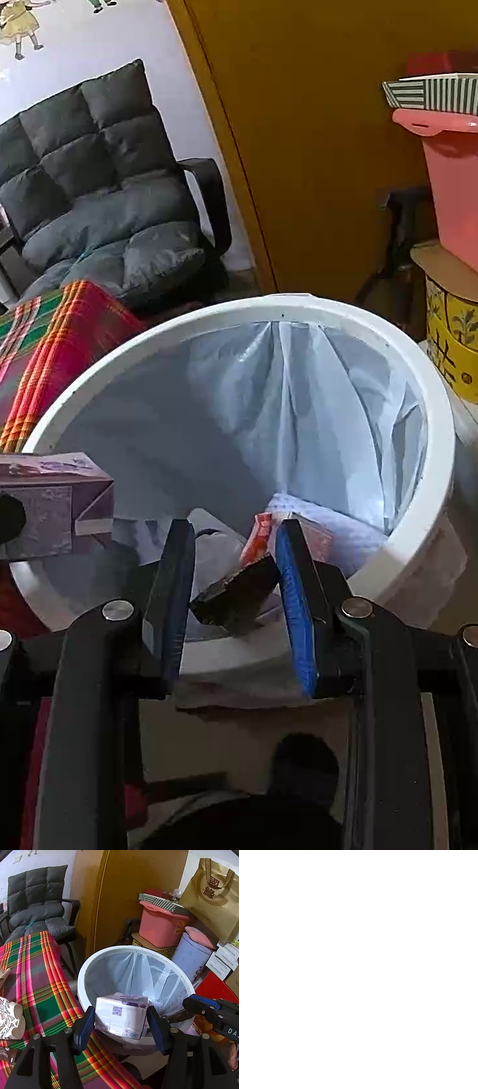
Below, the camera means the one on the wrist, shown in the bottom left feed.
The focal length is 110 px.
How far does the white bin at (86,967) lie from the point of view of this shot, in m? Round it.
0.20 m.
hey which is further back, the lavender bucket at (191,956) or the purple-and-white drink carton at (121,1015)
The lavender bucket is further away.
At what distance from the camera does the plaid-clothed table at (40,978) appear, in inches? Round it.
That's 7 in.
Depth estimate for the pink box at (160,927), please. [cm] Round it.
I'd estimate 49 cm.
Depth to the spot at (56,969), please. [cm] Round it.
Approximately 20 cm.
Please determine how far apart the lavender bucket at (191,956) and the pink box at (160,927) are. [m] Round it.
The distance is about 0.20 m.
